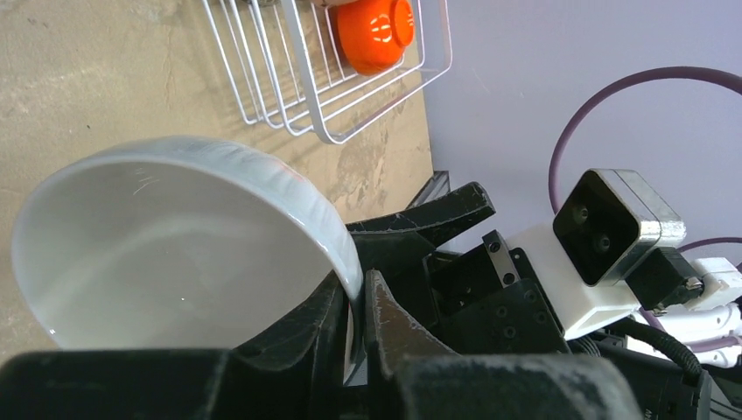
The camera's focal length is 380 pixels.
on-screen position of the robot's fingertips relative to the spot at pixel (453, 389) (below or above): Above.
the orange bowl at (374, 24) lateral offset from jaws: Right 0.6 centimeters.
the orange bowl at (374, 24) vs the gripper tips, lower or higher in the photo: Higher.
